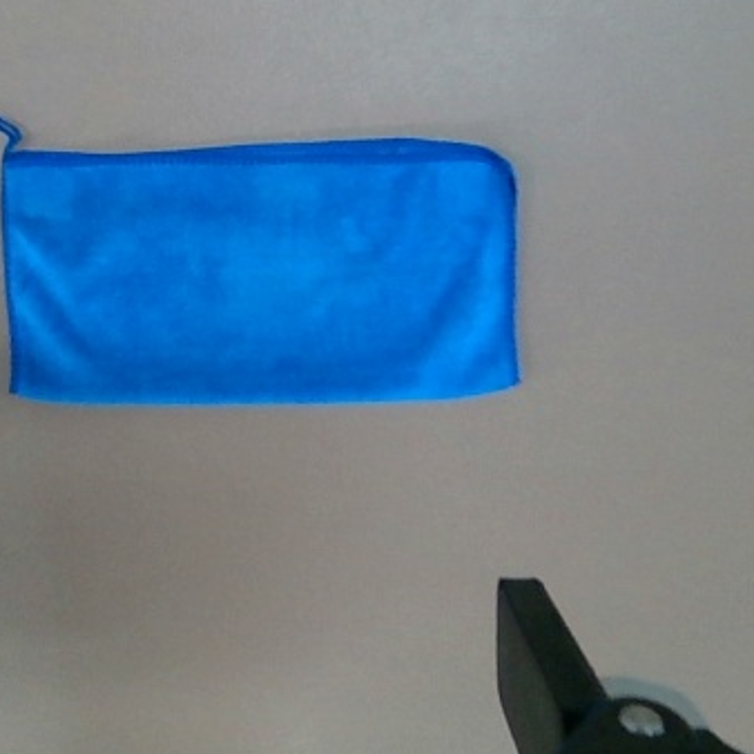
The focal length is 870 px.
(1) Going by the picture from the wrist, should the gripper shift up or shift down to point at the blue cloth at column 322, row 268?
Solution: up
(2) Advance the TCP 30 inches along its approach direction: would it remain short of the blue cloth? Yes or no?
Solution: no
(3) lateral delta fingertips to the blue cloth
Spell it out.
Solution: one inch to the right
